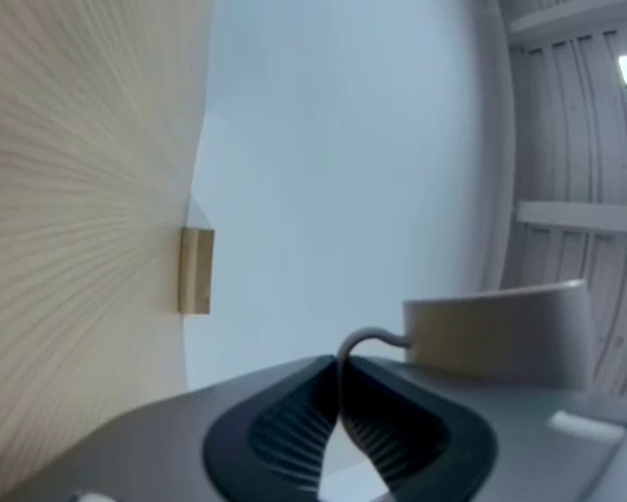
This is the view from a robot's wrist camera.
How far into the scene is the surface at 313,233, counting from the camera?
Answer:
80.5 centimeters
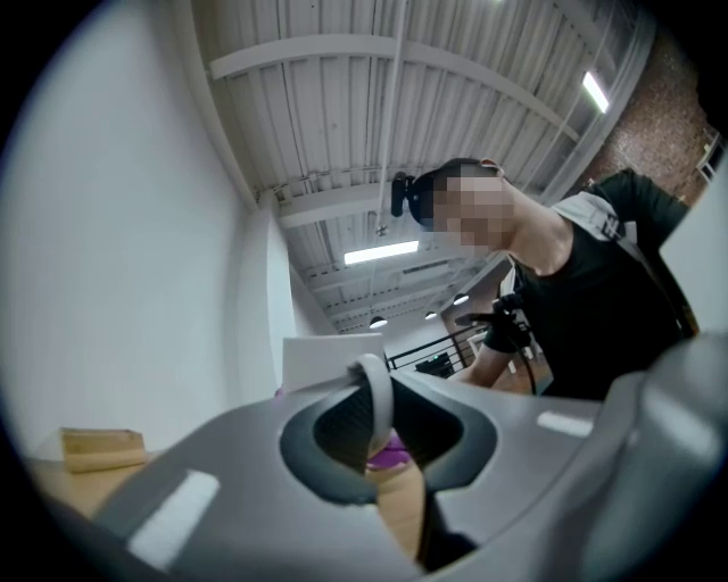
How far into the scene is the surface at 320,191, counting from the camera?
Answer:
180.6 centimeters
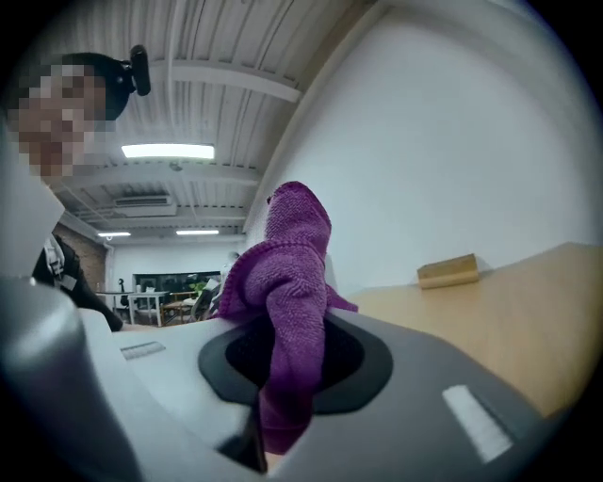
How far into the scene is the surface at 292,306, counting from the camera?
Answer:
7.2 centimeters
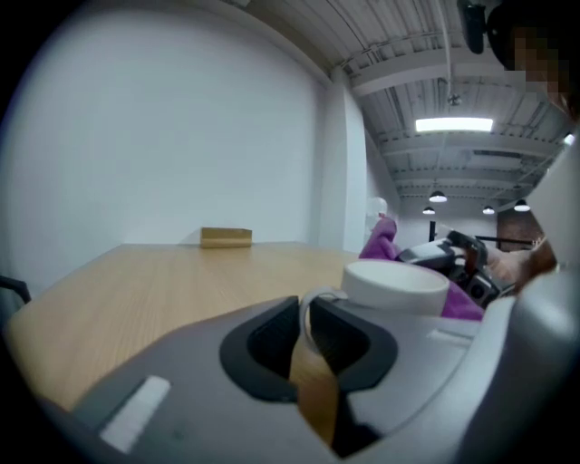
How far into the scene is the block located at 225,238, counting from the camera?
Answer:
53.5 centimeters
